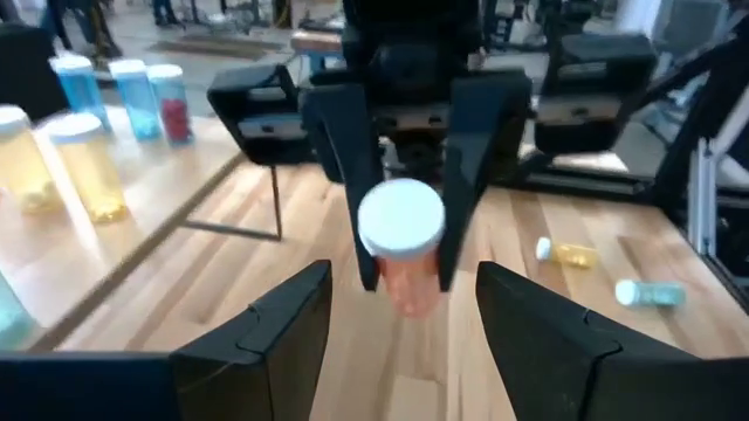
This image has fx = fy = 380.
I need to center on the yellow bottle at (76, 133). Shift left or right?
[A] left
[B] right
Answer: A
How far apart are the jaw tips and the pink medicine bottle at (402, 208)?
[A] 210 mm
[B] 48 mm
[C] 100 mm
[D] 23 mm
Answer: D
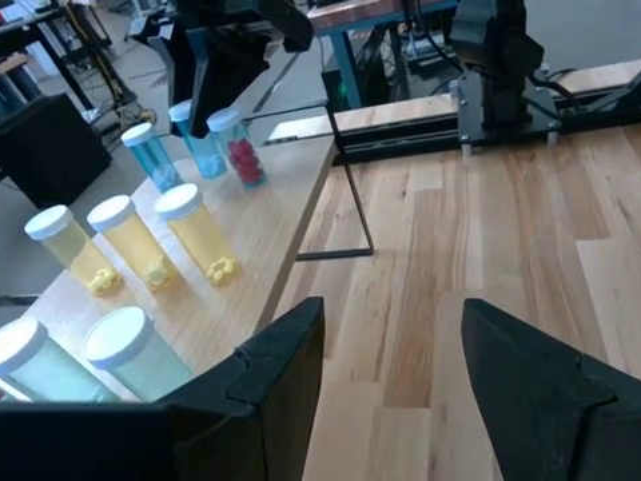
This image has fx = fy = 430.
I need to center on the yellow medicine bottle at (52, 227). Shift left or right?
[A] left
[B] right
Answer: A
How far apart are the jaw tips and the white cap at (14, 345)?
[A] 173 mm
[B] 363 mm
[C] 40 mm
[D] 83 mm
Answer: A
